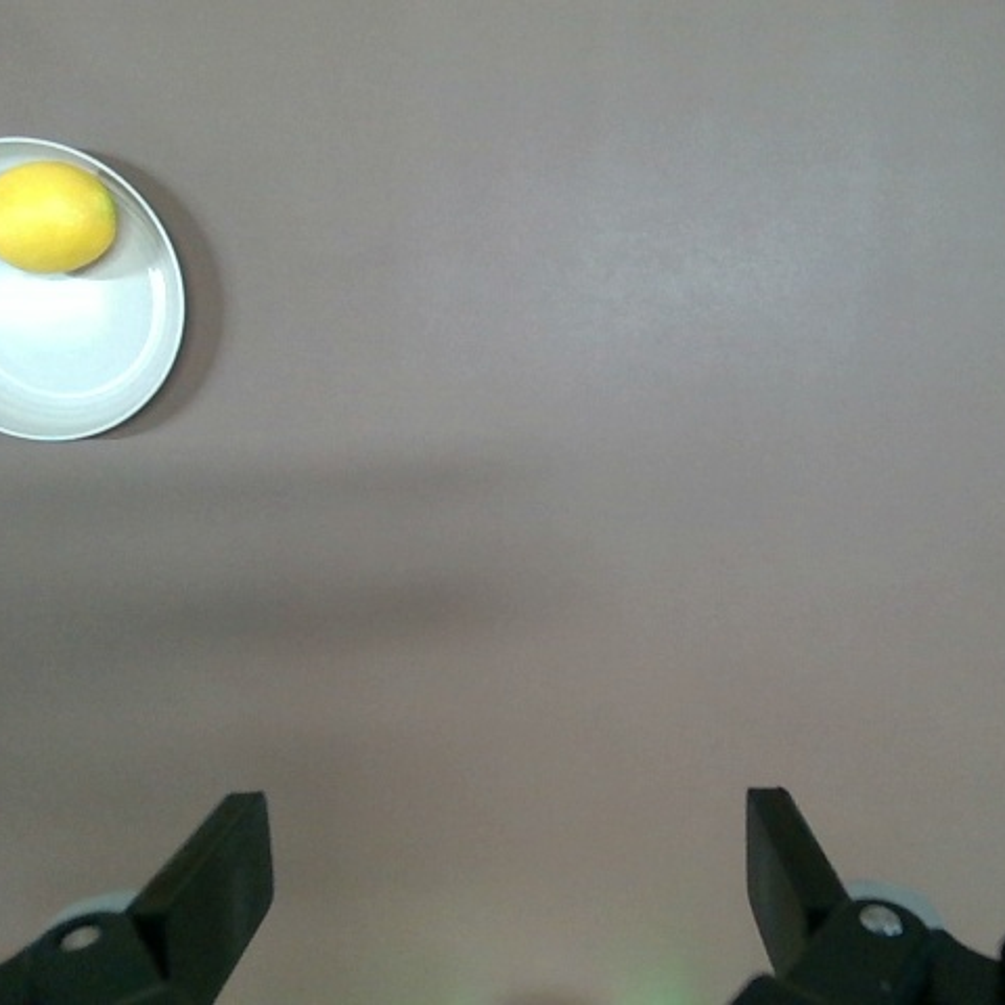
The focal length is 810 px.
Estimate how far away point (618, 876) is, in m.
0.634
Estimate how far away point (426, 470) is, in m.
0.587
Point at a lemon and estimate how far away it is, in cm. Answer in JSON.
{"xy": [49, 216], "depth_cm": 49.0}
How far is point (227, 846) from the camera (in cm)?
12.9
